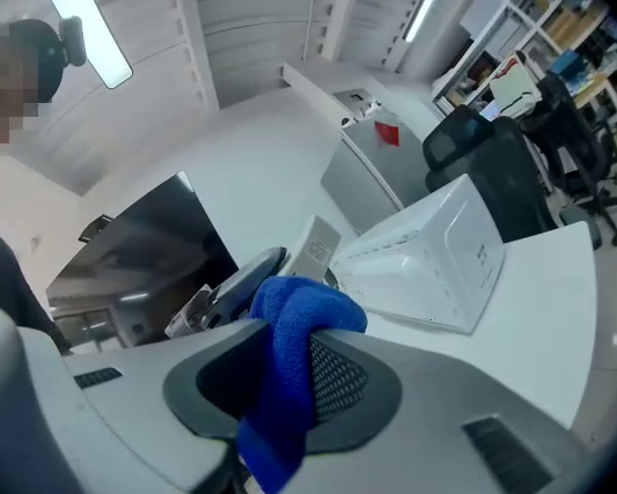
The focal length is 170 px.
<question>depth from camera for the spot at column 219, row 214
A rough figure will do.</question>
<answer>115 cm</answer>
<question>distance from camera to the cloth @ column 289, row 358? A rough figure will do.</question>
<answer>10 cm</answer>
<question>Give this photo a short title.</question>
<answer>Gripper Holding Fabric in an Office</answer>
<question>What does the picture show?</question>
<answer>A gripper holds a blue cloth near a white table with a white box on it, in a room with a large dark screen, black office chairs and shelves.</answer>
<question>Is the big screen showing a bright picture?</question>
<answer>No, the screen is dark apart from reflections.</answer>
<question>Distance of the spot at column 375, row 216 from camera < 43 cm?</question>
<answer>no</answer>
